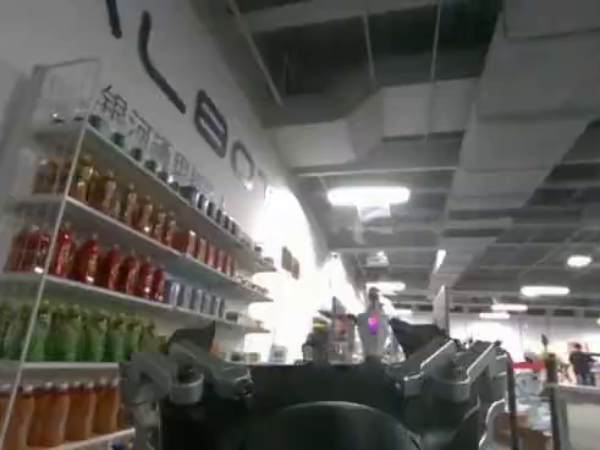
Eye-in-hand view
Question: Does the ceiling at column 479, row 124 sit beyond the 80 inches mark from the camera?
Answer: yep

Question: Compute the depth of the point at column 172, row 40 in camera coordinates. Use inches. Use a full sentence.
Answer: From where the picture was taken, the point at column 172, row 40 is about 116.0 inches away.

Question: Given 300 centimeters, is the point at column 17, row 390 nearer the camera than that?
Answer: yep

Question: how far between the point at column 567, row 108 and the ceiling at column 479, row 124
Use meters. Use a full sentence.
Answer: In the real scene, the point at column 567, row 108 and the ceiling at column 479, row 124 are separated by 0.675 meters, point to point.

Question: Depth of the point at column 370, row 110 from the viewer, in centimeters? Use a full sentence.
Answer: The distance from the camera to the point at column 370, row 110 is 439.4 centimeters.

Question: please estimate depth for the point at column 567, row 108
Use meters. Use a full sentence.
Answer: In this image, the depth of the point at column 567, row 108 is roughly 3.390 meters.

